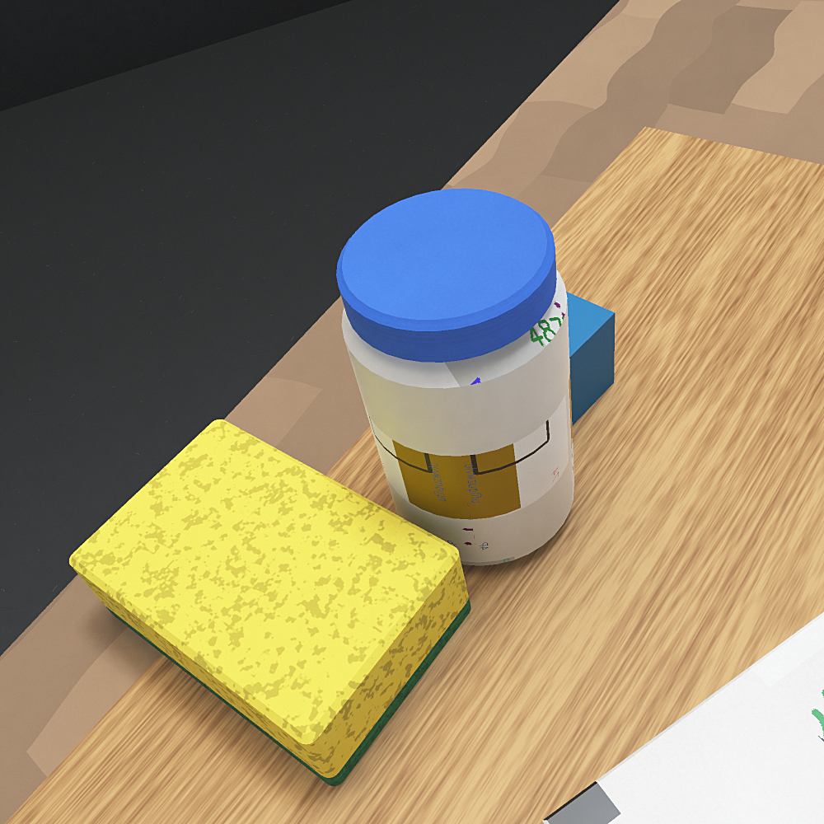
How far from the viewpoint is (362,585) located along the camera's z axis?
259 mm

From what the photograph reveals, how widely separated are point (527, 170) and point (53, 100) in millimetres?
2404

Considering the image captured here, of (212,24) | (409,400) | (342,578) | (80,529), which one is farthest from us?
(212,24)

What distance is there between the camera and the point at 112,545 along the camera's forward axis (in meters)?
0.284

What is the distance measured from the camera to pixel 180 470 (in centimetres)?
30.1

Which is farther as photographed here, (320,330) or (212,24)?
(212,24)

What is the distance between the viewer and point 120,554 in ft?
0.921

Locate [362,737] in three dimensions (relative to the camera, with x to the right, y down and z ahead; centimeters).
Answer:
(-1.5, 9.5, 25.5)

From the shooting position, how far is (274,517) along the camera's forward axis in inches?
11.04

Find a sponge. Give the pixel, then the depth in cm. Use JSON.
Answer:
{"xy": [279, 592], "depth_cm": 26.1}

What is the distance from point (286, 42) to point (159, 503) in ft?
8.003

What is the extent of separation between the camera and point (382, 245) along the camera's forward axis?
23.8 centimetres

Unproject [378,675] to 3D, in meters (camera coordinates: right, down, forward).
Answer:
(-0.009, 0.075, 0.248)

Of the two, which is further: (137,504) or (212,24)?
(212,24)

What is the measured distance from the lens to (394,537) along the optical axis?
26.8 cm

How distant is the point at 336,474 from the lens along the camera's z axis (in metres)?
0.335

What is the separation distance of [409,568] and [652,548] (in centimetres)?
8.7

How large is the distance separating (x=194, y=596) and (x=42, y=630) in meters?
0.082
